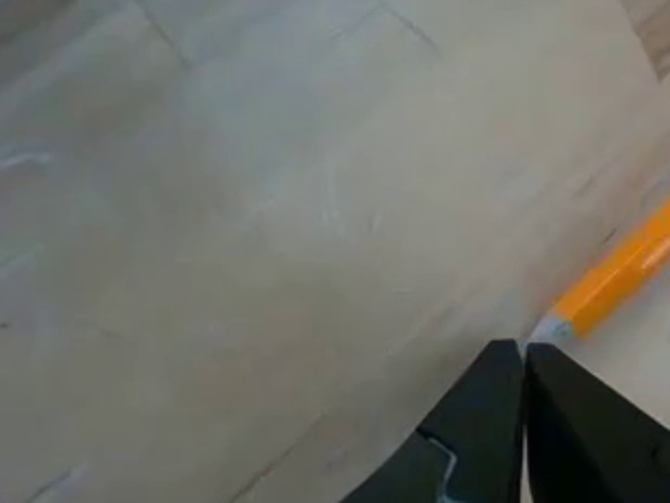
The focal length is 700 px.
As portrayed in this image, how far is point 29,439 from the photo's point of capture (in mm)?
90

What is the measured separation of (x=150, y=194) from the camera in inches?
3.58

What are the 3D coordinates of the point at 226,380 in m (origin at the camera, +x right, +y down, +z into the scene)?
(-0.014, 0.017, 0.098)

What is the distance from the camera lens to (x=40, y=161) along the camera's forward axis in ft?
0.28

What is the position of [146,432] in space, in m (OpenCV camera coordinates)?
(-0.023, 0.023, 0.095)

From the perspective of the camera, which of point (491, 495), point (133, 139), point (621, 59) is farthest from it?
point (621, 59)

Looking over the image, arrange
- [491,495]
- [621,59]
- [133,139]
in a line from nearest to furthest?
1. [491,495]
2. [133,139]
3. [621,59]

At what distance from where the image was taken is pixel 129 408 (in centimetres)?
9.4

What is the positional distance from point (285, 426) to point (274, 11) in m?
0.06

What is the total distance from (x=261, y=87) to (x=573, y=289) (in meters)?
0.06

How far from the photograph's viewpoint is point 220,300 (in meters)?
0.10

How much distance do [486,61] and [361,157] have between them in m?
0.03

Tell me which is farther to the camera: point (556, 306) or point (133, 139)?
point (556, 306)

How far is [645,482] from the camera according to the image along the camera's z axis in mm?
60

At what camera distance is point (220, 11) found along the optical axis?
0.09 m

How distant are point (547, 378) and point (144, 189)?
0.182 ft

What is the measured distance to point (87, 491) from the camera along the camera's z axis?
0.305 ft

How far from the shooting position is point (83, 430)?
0.302 feet

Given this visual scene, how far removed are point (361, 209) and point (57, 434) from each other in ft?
0.15

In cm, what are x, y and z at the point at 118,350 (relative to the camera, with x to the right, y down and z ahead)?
(-2.6, 1.2, 9.2)

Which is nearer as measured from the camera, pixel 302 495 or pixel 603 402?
pixel 603 402

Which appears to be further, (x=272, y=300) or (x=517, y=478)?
(x=272, y=300)
